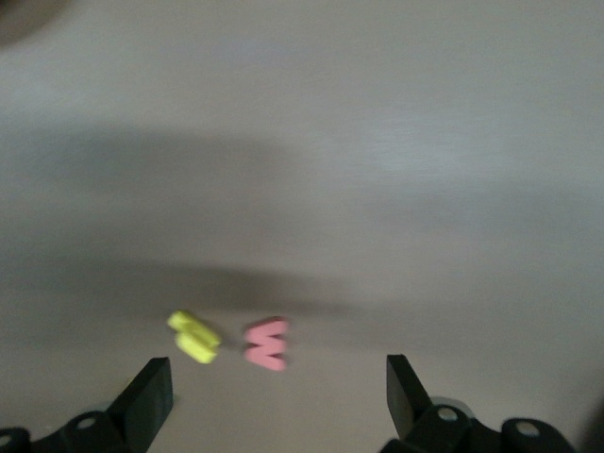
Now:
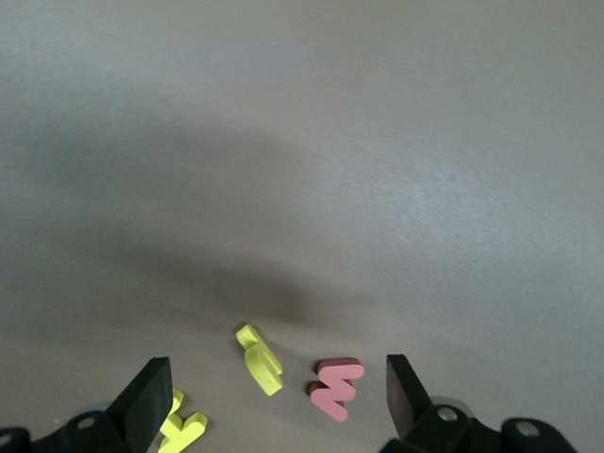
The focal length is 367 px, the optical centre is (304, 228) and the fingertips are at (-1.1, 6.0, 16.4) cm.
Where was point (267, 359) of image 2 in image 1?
[199, 335]
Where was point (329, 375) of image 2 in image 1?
[257, 335]
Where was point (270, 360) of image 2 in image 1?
[204, 335]
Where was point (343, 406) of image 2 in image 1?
[277, 358]
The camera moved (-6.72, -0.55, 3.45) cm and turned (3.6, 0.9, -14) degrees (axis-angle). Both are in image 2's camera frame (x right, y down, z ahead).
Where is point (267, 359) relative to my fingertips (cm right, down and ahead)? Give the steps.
Same point in image 1: (199, 335)
Lens distortion: small
With the camera's turn undone = (199, 335) rotated by (-3.6, -0.9, 14) degrees = (165, 331)
Parallax in x = 165 - 267 = -102 px
Pixels from centre = 165 - 304 = -139 px
Depth = (focal length * move right - pixels from centre * move ahead) / parallax = (367 * (-6.72) - (-139) * 3.45) / (-102) = (-2466.24 - (-479.55)) / (-102) = -1986.69 / (-102) = 19.5 cm
Right of the camera = (x - centre x) * depth / focal length = (267 - 304) * 19.5 / 367 = -2.0 cm
Down from the camera = (y - centre y) * depth / focal length = (359 - 228) * 19.5 / 367 = 7.0 cm
From the fingertips = (right, down, depth) - fingertips = (-2.0, 7.0, 19.5) - (-1.1, 6.0, 16.4) = (-0.9, 1.0, 3.1) cm
Between the fingers? no
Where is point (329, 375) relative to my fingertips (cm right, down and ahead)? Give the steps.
Same point in image 1: (257, 335)
Lens distortion: small
With the camera's turn undone = (257, 335) rotated by (-3.6, -0.9, 14) degrees = (222, 345)
Parallax in x = 222 - 329 = -107 px
Pixels from centre = 222 - 304 = -82 px
Depth = (focal length * move right - pixels from centre * move ahead) / parallax = (367 * (-6.72) - (-82) * 3.45) / (-107) = (-2466.24 - (-282.9)) / (-107) = -2183.34 / (-107) = 20.4 cm
Right of the camera = (x - centre x) * depth / focal length = (329 - 304) * 20.4 / 367 = 1.4 cm
Down from the camera = (y - centre y) * depth / focal length = (375 - 228) * 20.4 / 367 = 8.2 cm
From the fingertips = (right, down, depth) - fingertips = (1.4, 8.2, 20.4) - (-1.1, 6.0, 16.4) = (2.5, 2.2, 4.0) cm
Between the fingers? no
